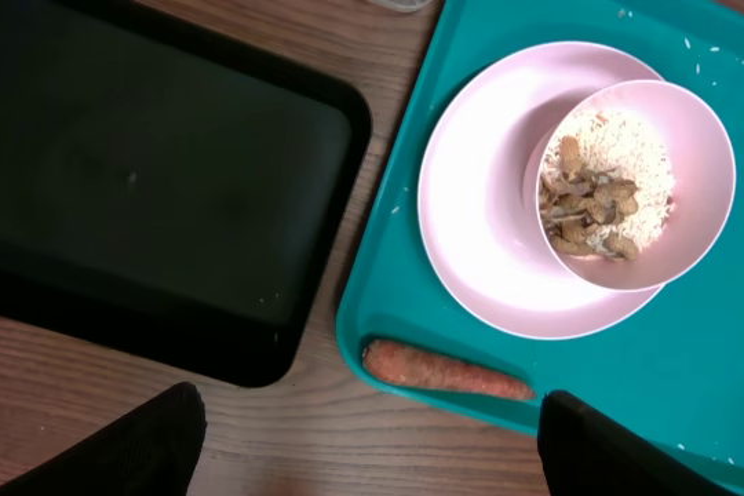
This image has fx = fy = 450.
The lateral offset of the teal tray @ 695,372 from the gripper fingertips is 24 cm to the right.
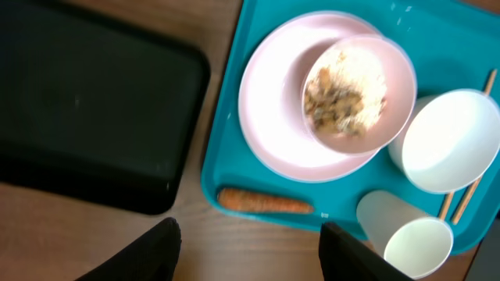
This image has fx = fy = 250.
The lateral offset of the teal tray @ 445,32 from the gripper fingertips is 23 cm to the right.
